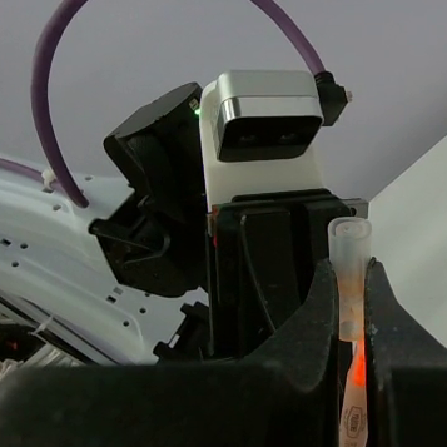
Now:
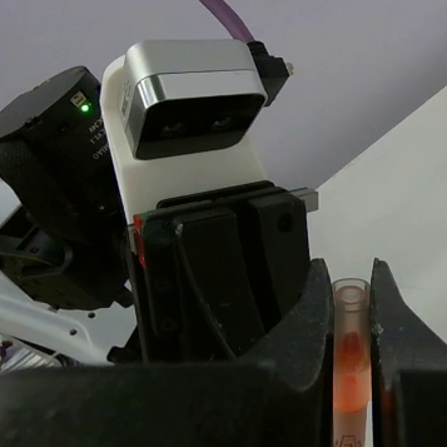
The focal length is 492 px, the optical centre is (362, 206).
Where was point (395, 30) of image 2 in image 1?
[412, 74]
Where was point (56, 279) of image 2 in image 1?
moved
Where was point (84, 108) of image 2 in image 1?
moved
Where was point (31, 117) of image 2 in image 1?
moved
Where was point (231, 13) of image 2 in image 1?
moved
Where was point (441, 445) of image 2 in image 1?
on the gripper
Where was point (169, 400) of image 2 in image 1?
on the gripper
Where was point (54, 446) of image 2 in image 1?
on the gripper
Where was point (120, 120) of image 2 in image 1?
moved
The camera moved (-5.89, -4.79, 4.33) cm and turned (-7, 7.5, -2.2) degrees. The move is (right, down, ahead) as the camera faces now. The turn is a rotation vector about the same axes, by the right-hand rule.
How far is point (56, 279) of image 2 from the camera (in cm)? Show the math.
Match in image 1: it moved, so can't triangulate
Depth ≈ 26.6 cm
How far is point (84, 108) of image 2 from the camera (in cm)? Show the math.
Match in image 1: it moved, so can't triangulate
Depth ≈ 21.5 cm
